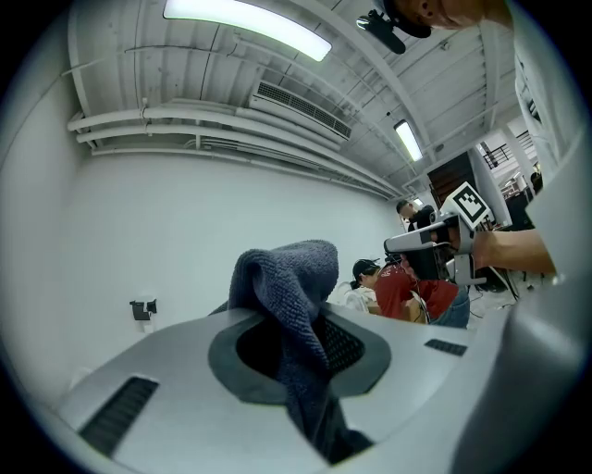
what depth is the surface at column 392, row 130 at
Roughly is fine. 168 centimeters
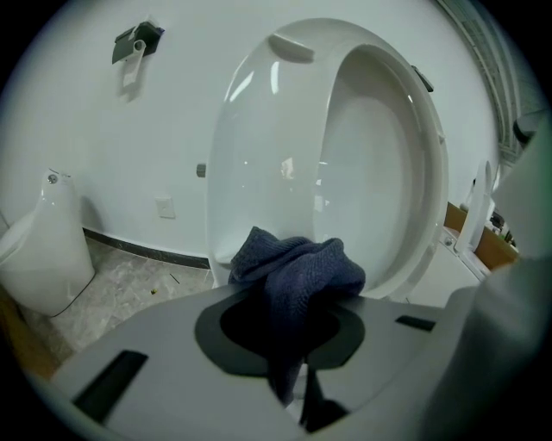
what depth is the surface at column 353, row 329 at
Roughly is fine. 4 centimeters
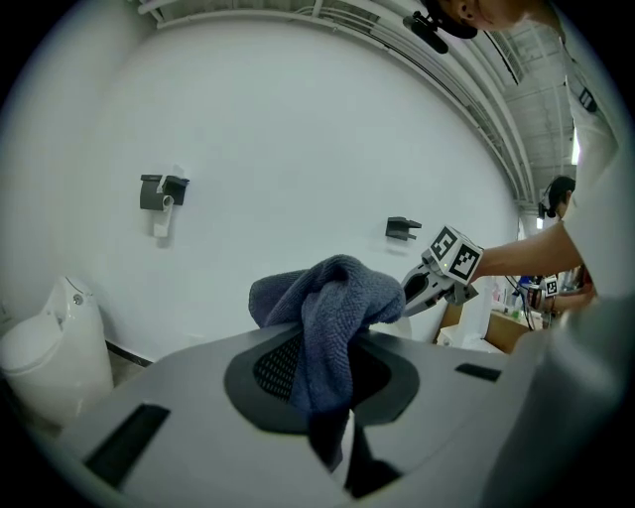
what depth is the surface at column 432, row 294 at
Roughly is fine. 23 centimeters
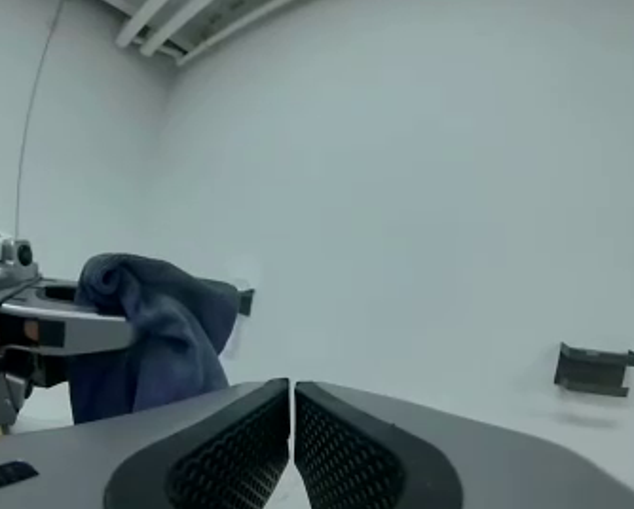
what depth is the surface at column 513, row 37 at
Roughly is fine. 65 centimeters
